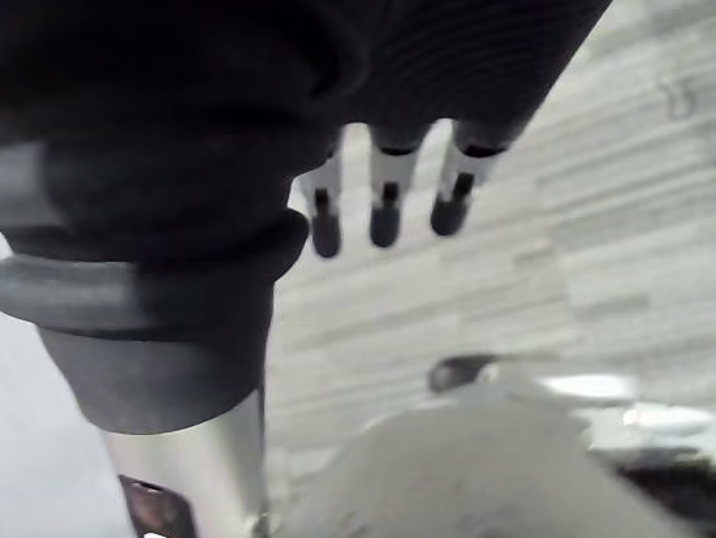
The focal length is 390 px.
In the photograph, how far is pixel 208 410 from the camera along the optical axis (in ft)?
0.239

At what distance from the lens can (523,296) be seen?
0.546 m

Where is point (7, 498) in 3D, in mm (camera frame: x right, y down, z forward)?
(-324, 211, 342)

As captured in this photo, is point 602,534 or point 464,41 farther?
point 602,534

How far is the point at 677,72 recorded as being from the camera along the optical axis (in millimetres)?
551

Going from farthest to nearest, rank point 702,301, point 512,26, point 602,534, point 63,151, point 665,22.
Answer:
point 665,22
point 702,301
point 602,534
point 512,26
point 63,151

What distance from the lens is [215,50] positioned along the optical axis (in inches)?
1.77

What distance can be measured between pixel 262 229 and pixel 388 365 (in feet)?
1.842

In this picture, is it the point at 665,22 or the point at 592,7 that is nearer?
the point at 592,7

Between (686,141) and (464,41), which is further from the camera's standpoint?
(686,141)

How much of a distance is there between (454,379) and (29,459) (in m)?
0.499

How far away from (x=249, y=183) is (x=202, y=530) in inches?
3.21

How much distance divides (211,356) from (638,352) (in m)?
0.562

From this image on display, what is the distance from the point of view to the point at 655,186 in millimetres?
527

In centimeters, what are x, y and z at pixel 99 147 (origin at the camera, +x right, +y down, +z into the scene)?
(-2.9, -1.3, 4.5)

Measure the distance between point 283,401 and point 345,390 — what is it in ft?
0.387

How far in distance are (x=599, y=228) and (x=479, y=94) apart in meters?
0.538

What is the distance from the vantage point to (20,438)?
368mm

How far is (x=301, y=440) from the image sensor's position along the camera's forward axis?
0.625 metres

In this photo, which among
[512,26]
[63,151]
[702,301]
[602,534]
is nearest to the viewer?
[63,151]

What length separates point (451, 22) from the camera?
0.067m

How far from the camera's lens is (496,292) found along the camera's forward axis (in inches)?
22.13

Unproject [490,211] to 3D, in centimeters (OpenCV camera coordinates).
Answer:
(19.5, -8.4, 59.5)
